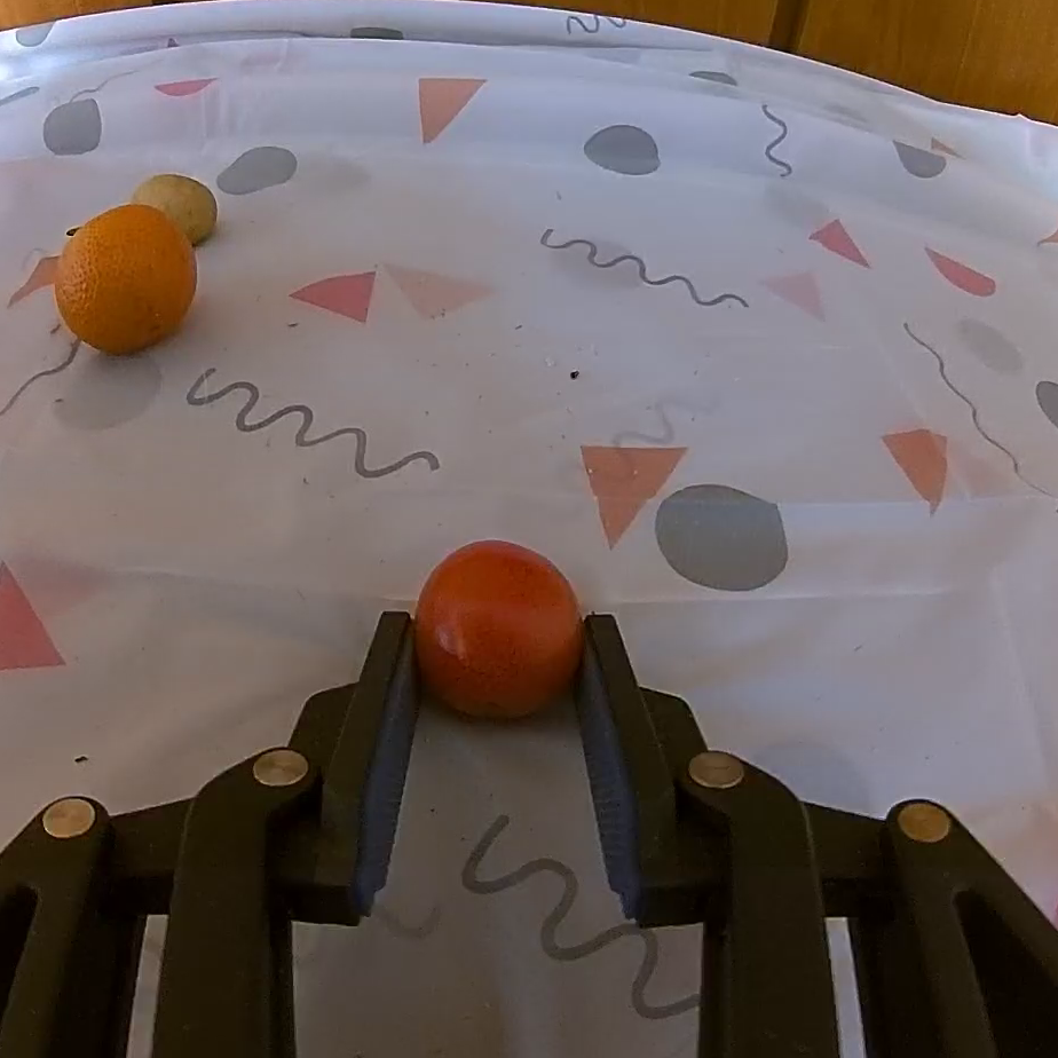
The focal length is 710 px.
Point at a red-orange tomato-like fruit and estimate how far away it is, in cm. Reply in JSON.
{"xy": [497, 623], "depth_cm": 10.7}
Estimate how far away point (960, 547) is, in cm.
14.5
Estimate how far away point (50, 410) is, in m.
0.151
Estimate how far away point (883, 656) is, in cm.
12.5
